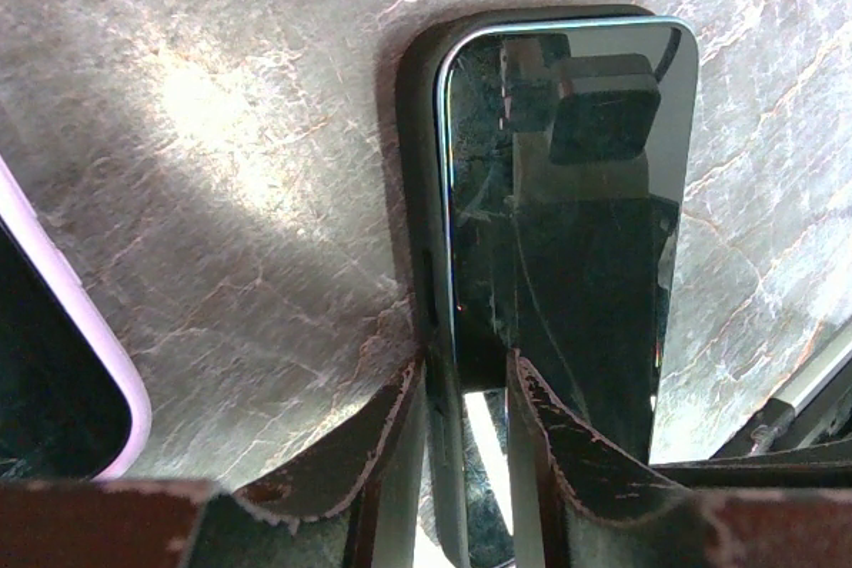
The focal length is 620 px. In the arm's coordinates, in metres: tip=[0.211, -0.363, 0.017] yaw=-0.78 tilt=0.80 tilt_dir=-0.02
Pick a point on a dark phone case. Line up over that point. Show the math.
Dark phone case: pixel (417, 166)
Spot straight below the gripper: (463, 371)
Offset right in the image: about -0.010 m
Offset up in the image: about 0.050 m
Image right, in the arm's axes = (cos(yaw), sin(yaw)) = (cos(-0.78), sin(-0.78)) = (0.711, -0.703)
Image up, in the arm's axes = (-sin(yaw), cos(yaw)) = (0.703, 0.711)
Move = offset right * image right + offset up * image up = -0.010 * (0.711, -0.703) + 0.050 * (0.703, 0.711) = (0.028, 0.043) m
New position = tip + move = (0.211, -0.363) + (0.028, 0.043) = (0.239, -0.320) m
Length of the move = sqrt(0.028^2 + 0.043^2) = 0.051 m
Lined up before the move (within 0.02 m)? 0.051 >= 0.02, so no
